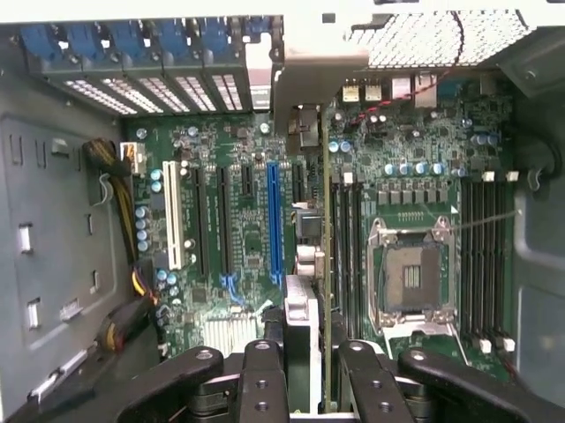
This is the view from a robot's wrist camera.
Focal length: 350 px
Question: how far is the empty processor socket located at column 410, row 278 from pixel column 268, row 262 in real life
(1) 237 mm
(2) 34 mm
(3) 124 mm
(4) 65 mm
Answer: (3)

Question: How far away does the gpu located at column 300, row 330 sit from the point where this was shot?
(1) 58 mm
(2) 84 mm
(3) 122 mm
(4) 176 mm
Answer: (3)

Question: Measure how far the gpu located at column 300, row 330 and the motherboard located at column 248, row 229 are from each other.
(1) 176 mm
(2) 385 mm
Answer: (1)

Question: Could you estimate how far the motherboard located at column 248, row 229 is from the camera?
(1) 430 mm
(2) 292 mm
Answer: (2)

